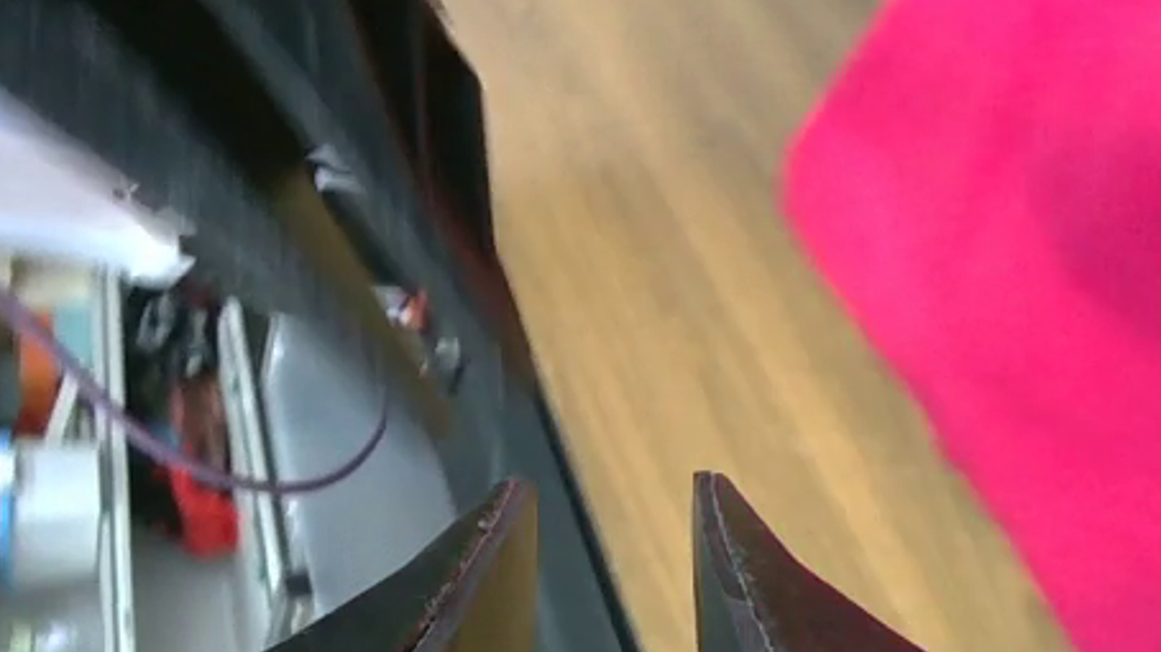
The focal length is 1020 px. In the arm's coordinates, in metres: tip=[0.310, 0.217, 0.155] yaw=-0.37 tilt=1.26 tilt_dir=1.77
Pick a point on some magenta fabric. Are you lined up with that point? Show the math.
Magenta fabric: at (1121, 180)
Where the gripper would land, going straight down: (1132, 468)
Error right in the picture ≈ 0.002 m
Error up in the picture ≈ 0.061 m
Picture right, in the arm's axes = (cos(yaw), sin(yaw)) = (cos(-0.37), sin(-0.37)) = (0.932, -0.362)
Picture up, in the arm's axes = (-sin(yaw), cos(yaw)) = (0.362, 0.932)
Move = error right * picture right + error up * picture up = 0.002 * (0.932, -0.362) + 0.061 * (0.362, 0.932) = (0.024, 0.056) m
New position = tip + move = (0.310, 0.217) + (0.024, 0.056) = (0.334, 0.273) m
Distance to move = sqrt(0.024^2 + 0.056^2) = 0.061 m
Lined up (within 0.02 m)? 0.061 >= 0.02, so no
